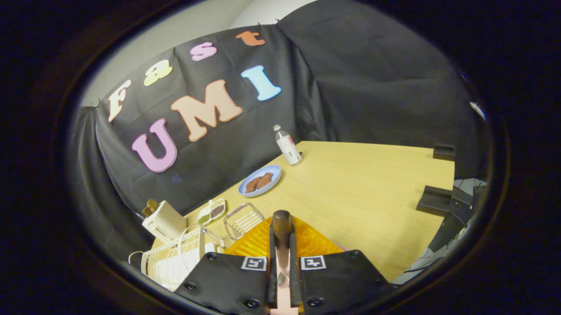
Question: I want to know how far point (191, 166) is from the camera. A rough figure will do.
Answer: 75 cm

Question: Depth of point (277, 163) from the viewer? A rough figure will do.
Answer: 79 cm

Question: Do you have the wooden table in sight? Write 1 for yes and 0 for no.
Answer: 1

